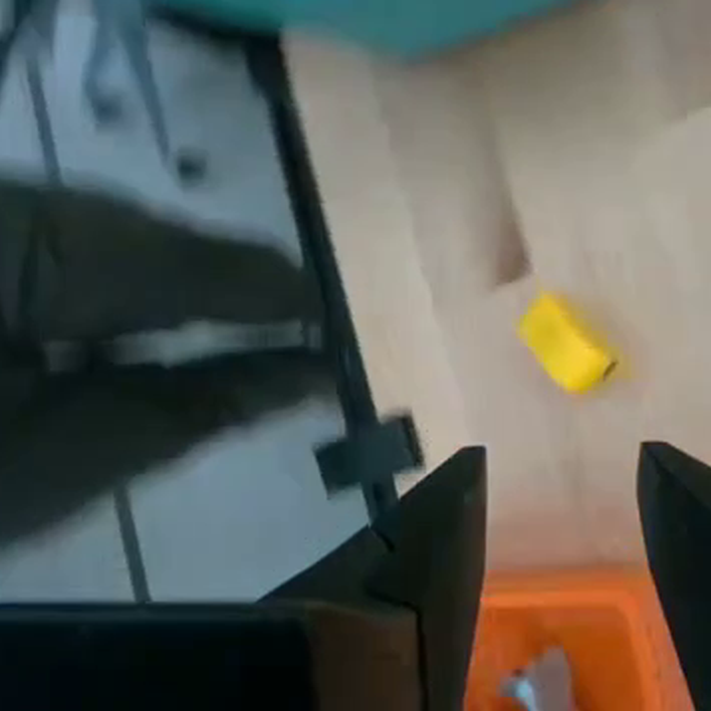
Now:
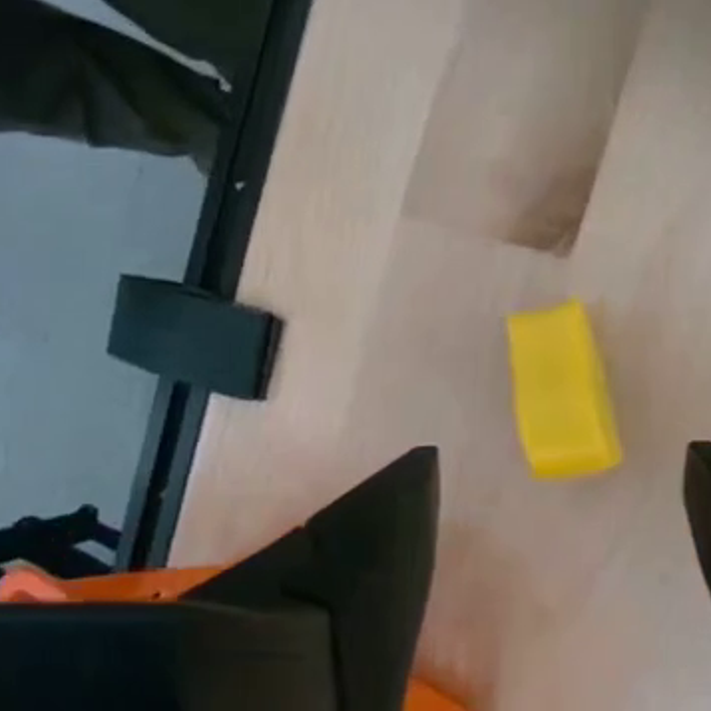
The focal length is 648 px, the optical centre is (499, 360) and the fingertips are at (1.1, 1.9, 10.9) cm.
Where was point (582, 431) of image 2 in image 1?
[580, 353]
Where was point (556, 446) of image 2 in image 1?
[572, 370]
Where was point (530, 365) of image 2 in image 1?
[537, 340]
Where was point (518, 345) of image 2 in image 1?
[527, 334]
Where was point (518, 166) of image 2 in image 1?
[479, 246]
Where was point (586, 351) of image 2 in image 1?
[560, 313]
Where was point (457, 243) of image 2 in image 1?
[471, 306]
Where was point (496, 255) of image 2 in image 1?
[494, 298]
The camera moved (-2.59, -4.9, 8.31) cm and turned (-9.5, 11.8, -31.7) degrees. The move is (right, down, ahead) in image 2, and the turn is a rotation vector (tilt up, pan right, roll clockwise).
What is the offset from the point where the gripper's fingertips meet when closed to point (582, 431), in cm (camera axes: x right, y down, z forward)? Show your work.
Same point in image 1: (580, 353)
Lens distortion: small
With the camera's turn undone = (580, 353) rotated by (9.5, -11.8, 31.7) degrees = (473, 258)
Disparity in y = 258 - 431 = -173 px
Pixels from centre = 258 - 360 = -102 px
Depth = (focal length * move down - pixels from centre * move ahead) / disparity = (648 * (-4.9) - (-102) * 8.31) / (-173) = (-3175.2 - (-847.62)) / (-173) = -2327.58 / (-173) = 13.5 cm
Right of the camera = (x - centre x) * depth / focal length = (582 - 499) * 13.5 / 648 = 1.7 cm
Down from the camera = (y - centre y) * depth / focal length = (431 - 360) * 13.5 / 648 = 1.5 cm
From the fingertips = (right, down, depth) - fingertips = (1.7, 1.5, 13.5) - (1.1, 1.9, 10.9) = (0.6, -0.4, 2.6) cm
Between the fingers? no
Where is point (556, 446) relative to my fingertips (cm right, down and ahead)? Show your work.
Same point in image 1: (572, 370)
Lens distortion: small
With the camera's turn undone = (572, 370) rotated by (9.5, -11.8, 31.7) degrees = (458, 268)
Disparity in y = 268 - 446 = -178 px
Pixels from centre = 268 - 360 = -92 px
Depth = (focal length * move down - pixels from centre * move ahead) / disparity = (648 * (-4.9) - (-92) * 8.31) / (-178) = (-3175.2 - (-764.52)) / (-178) = -2410.68 / (-178) = 13.5 cm
Right of the camera = (x - centre x) * depth / focal length = (556 - 499) * 13.5 / 648 = 1.2 cm
Down from the camera = (y - centre y) * depth / focal length = (446 - 360) * 13.5 / 648 = 1.8 cm
From the fingertips = (right, down, depth) - fingertips = (1.2, 1.8, 13.5) - (1.1, 1.9, 10.9) = (0.1, -0.1, 2.6) cm
Between the fingers? no
